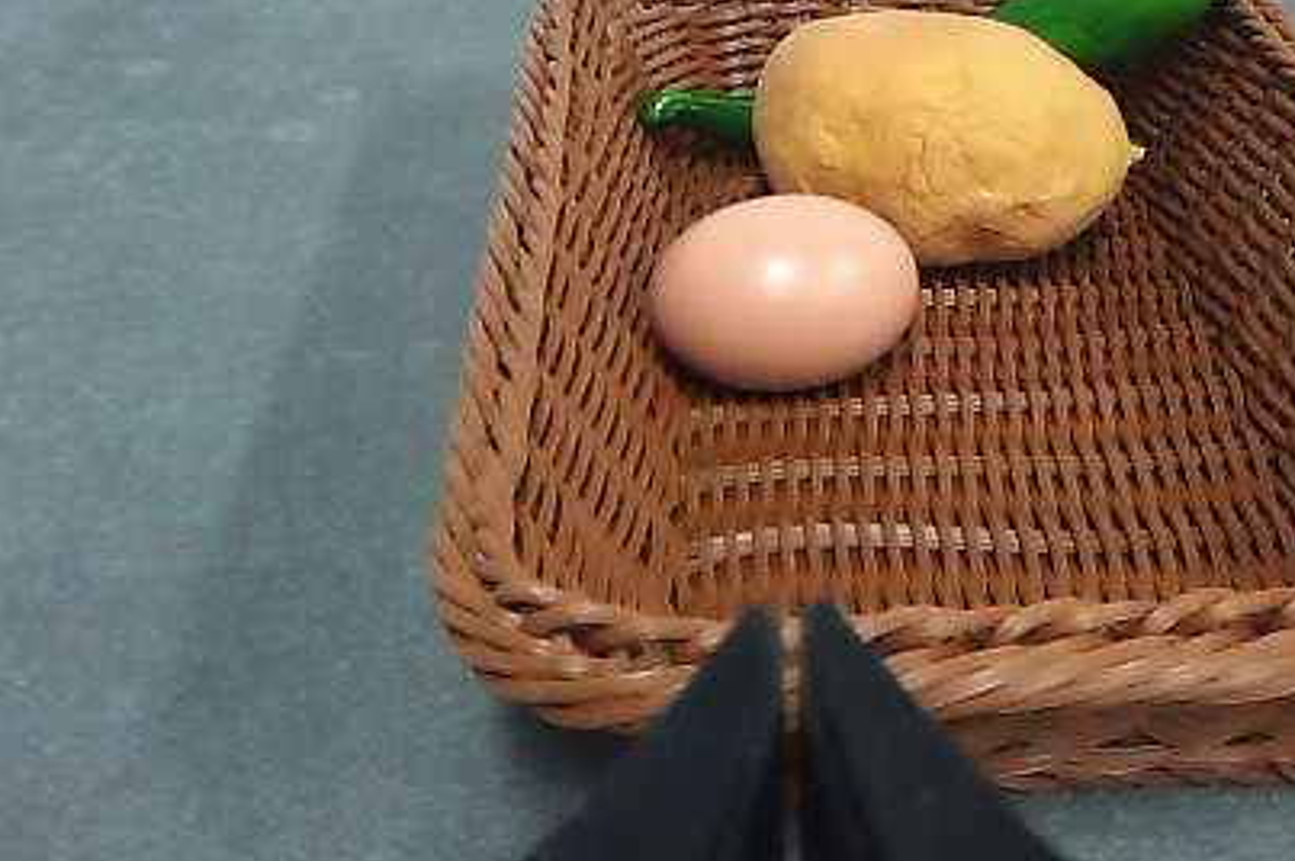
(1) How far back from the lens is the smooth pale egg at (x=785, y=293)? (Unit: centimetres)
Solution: 31.2cm.
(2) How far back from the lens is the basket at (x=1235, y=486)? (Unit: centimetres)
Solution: 30.6cm.
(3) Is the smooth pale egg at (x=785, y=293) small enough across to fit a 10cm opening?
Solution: Yes.
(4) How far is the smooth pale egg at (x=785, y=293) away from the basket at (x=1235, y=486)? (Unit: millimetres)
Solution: 103mm.
